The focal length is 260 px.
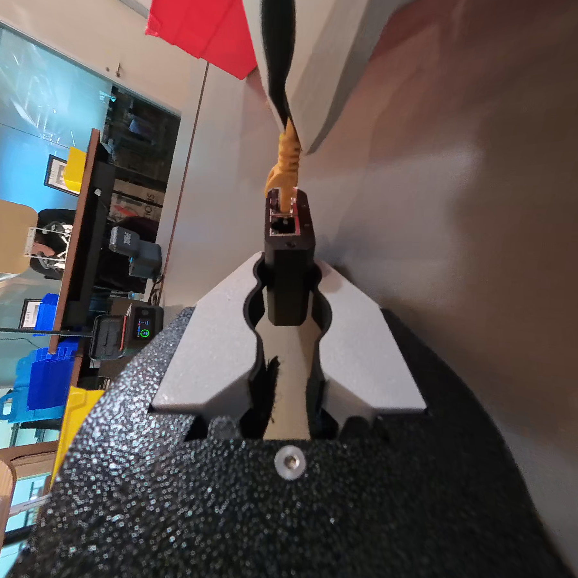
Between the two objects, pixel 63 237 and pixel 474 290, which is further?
pixel 63 237

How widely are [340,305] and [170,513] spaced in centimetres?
7.2

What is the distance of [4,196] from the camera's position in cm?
271.4

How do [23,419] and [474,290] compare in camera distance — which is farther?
[23,419]

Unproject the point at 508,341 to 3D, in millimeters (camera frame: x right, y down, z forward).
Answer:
(69, 16, 82)

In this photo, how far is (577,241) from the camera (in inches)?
2.88

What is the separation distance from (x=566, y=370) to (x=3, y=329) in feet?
6.037

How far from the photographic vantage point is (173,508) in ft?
0.147

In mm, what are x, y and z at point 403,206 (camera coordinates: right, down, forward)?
(52, -38, 117)

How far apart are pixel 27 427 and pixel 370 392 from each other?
3.031 metres

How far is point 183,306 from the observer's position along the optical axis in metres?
0.360

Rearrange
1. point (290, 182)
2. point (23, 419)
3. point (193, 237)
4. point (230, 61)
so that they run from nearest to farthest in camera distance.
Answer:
point (290, 182)
point (230, 61)
point (193, 237)
point (23, 419)

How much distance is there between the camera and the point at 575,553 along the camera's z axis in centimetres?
6.7

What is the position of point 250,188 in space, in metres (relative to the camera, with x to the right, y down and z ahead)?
(-0.037, -0.097, 0.246)

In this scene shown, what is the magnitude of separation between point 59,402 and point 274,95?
2.059m

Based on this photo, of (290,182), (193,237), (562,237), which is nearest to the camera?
(562,237)

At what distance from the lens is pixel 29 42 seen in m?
2.638

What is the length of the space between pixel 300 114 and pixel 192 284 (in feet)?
0.968

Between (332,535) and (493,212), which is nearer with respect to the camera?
(332,535)

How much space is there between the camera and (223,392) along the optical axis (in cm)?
6.6

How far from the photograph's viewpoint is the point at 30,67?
2669 millimetres

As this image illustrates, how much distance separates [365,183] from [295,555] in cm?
14.2

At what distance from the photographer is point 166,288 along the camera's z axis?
1.483ft
